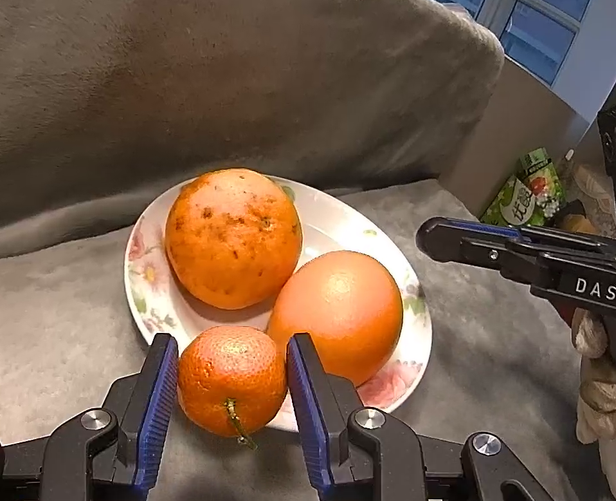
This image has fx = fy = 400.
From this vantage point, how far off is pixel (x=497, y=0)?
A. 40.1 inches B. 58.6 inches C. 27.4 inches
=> B. 58.6 inches
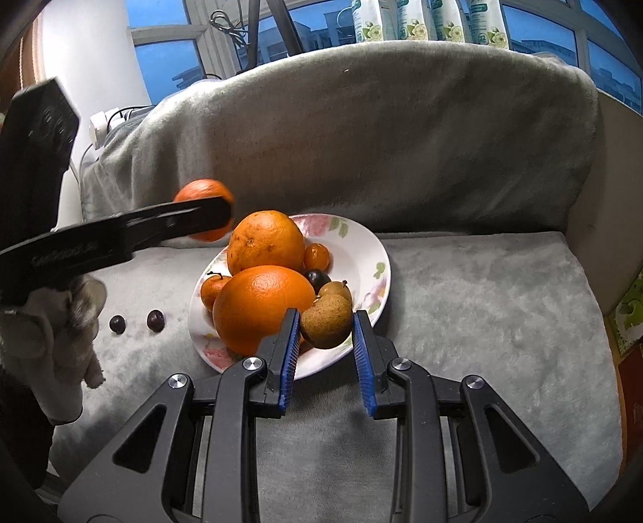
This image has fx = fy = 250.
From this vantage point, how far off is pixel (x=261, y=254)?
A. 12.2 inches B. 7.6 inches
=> B. 7.6 inches
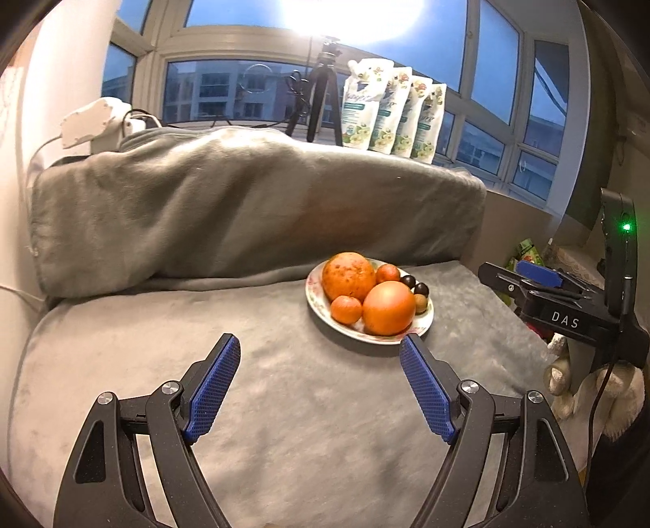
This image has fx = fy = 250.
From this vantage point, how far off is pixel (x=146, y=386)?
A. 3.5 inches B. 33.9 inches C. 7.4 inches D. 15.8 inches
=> C. 7.4 inches
